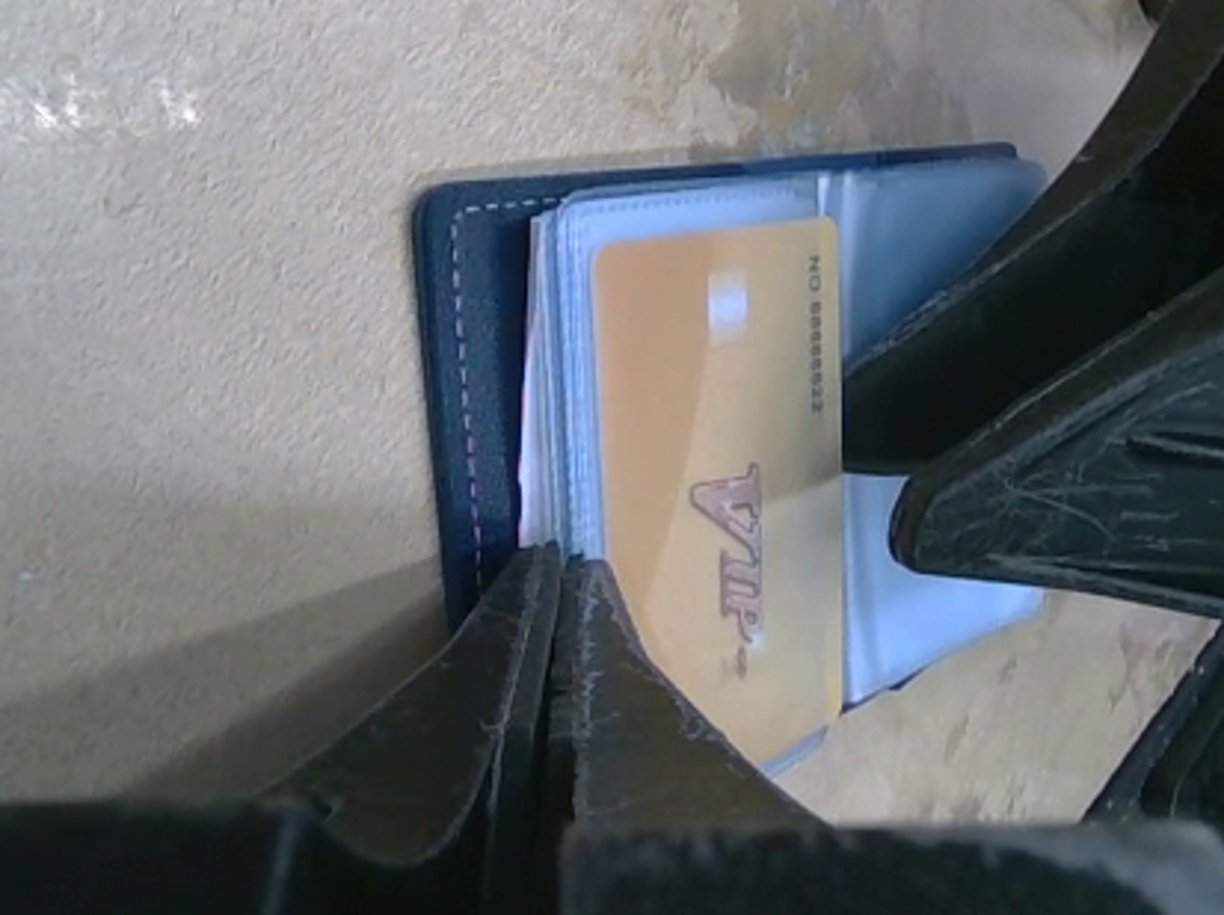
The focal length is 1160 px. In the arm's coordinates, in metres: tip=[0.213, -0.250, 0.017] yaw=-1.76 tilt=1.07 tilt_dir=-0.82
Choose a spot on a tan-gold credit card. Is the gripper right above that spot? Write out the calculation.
Tan-gold credit card: at (718, 324)
Where the gripper would land: (515, 572)
Gap right in the image: about 0.027 m
Gap up in the image: about 0.034 m
Image right, in the arm's axes = (cos(yaw), sin(yaw)) = (cos(-1.76), sin(-1.76)) = (-0.188, -0.982)
Image up, in the arm's axes = (-sin(yaw), cos(yaw)) = (0.982, -0.188)
Move = gap right * image right + gap up * image up = 0.027 * (-0.188, -0.982) + 0.034 * (0.982, -0.188) = (0.028, -0.033) m
Goal = tip + move = (0.213, -0.250) + (0.028, -0.033) = (0.241, -0.283) m
Length of the move = sqrt(0.028^2 + (-0.033)^2) = 0.043 m
Lined up (within 0.02 m)? 0.043 >= 0.02, so no
